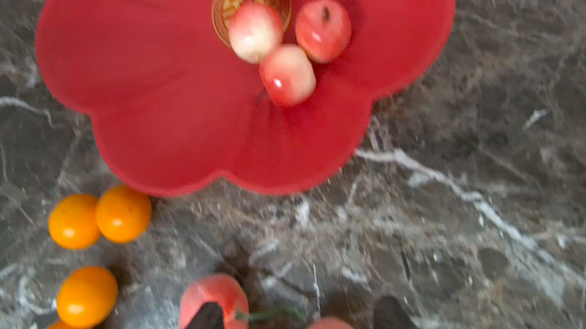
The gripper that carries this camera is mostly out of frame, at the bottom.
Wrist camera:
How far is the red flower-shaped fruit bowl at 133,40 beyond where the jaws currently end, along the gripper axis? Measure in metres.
about 0.175 m
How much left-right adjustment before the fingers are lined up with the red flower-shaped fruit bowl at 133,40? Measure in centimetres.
left by 12.0 cm
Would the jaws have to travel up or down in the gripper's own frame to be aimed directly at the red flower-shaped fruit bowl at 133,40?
up
